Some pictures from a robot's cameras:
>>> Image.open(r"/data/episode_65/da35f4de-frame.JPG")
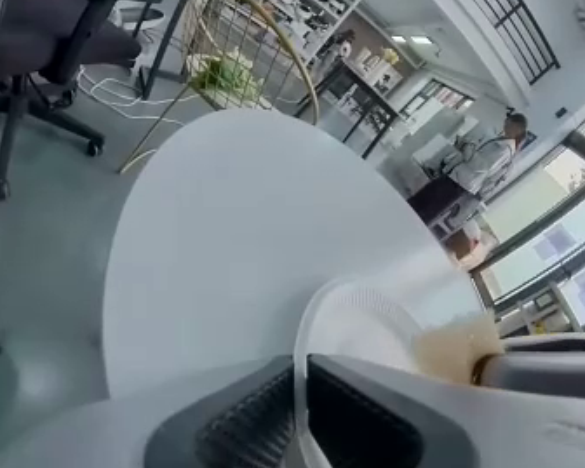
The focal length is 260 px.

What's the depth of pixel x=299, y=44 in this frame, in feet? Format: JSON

{"value_ft": 12.3}

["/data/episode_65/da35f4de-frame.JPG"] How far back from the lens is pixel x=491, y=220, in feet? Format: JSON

{"value_ft": 11.3}

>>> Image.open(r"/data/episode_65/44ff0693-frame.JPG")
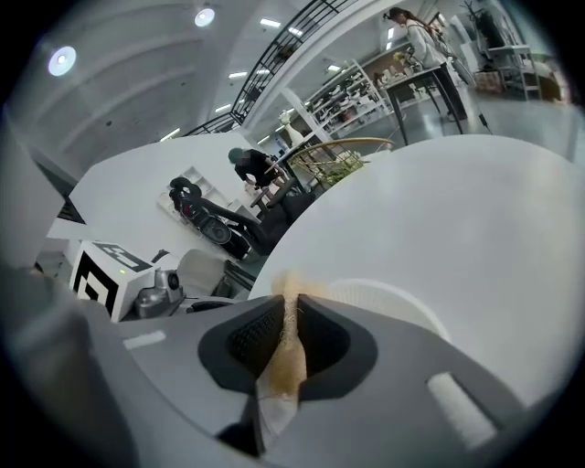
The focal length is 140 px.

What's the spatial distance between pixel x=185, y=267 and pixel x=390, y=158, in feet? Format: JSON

{"value_ft": 3.5}

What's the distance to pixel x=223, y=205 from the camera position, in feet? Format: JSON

{"value_ft": 8.6}

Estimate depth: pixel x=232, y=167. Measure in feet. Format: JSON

{"value_ft": 9.5}

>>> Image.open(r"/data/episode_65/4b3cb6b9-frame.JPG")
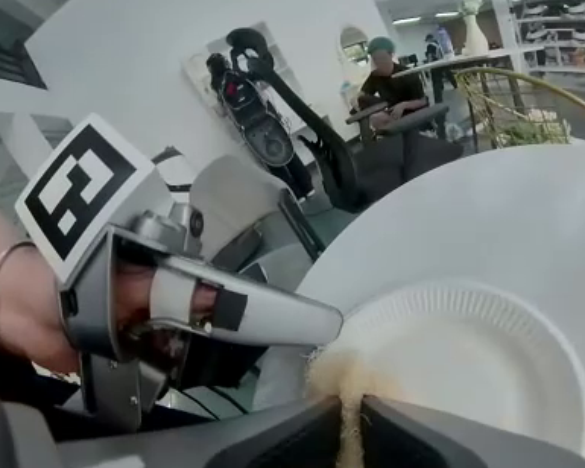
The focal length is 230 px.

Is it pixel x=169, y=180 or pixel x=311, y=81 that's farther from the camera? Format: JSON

{"value": "pixel x=311, y=81"}

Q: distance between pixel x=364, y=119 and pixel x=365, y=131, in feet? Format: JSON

{"value_ft": 0.2}

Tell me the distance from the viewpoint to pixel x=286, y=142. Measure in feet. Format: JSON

{"value_ft": 6.4}

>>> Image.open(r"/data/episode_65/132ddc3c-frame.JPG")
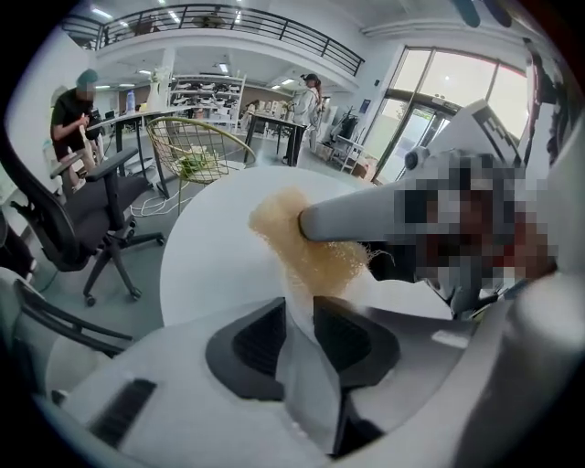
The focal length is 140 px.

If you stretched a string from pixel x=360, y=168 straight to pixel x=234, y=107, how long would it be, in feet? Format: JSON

{"value_ft": 11.8}

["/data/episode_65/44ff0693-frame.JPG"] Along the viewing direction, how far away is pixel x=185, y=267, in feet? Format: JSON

{"value_ft": 2.4}

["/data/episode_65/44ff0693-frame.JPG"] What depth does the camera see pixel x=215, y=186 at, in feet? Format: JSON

{"value_ft": 8.4}

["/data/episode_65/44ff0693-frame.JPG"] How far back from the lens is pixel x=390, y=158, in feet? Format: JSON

{"value_ft": 0.7}

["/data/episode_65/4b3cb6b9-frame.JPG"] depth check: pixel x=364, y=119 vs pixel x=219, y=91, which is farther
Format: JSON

{"value": "pixel x=219, y=91"}

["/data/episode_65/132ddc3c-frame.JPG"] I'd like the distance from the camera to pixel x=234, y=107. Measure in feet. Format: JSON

{"value_ft": 8.8}

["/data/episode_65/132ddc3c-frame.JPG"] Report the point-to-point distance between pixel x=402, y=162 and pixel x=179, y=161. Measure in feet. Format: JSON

{"value_ft": 12.9}

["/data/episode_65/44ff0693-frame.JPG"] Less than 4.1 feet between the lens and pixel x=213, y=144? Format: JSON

{"value": false}

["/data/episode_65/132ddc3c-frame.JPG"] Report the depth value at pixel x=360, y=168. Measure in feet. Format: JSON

{"value_ft": 10.0}

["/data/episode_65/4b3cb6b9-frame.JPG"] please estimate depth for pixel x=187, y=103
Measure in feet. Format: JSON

{"value_ft": 7.4}

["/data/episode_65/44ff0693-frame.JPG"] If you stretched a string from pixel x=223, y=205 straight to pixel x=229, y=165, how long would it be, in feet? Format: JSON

{"value_ft": 3.3}

